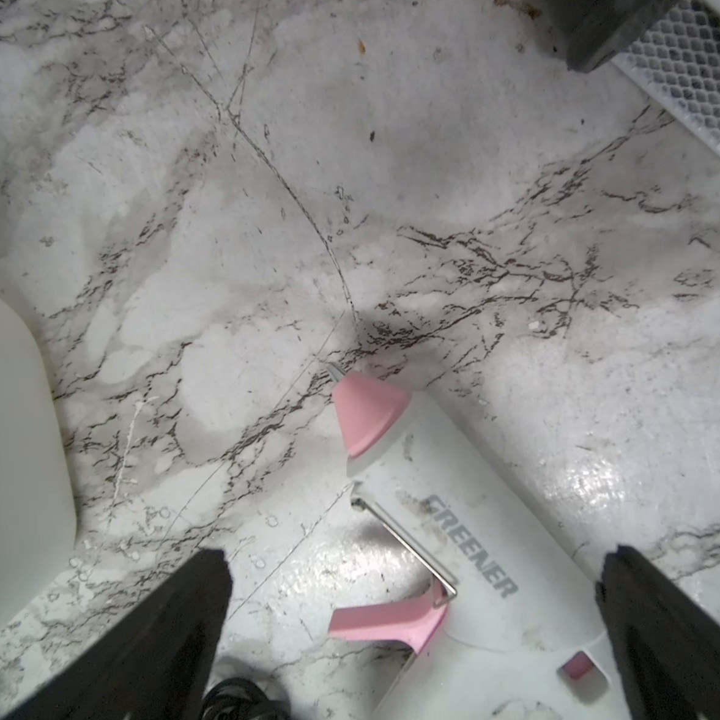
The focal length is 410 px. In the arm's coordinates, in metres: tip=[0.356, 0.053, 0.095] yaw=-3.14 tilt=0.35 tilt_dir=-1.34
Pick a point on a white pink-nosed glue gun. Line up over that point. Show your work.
White pink-nosed glue gun: at (505, 630)
Going straight down, the gripper lands at: (428, 485)
Offset right in the image ≈ 0.028 m
Offset up in the image ≈ -0.049 m
Image right, in the arm's axes = (cos(yaw), sin(yaw)) = (cos(-3.14), sin(-3.14)) = (-1.000, -0.002)
Image up, in the arm's axes = (-sin(yaw), cos(yaw)) = (0.002, -1.000)
Move = offset right × image right + offset up × image up = 0.028 × (-1.000, -0.002) + (-0.049) × (0.002, -1.000) = (-0.028, 0.049) m
Goal = tip + move = (0.356, 0.053) + (-0.028, 0.049) = (0.328, 0.102) m
Distance to move = √((-0.028)² + 0.049²) = 0.056 m
Lined up before the move (within 0.02 m)? 0.056 ≥ 0.02, so no
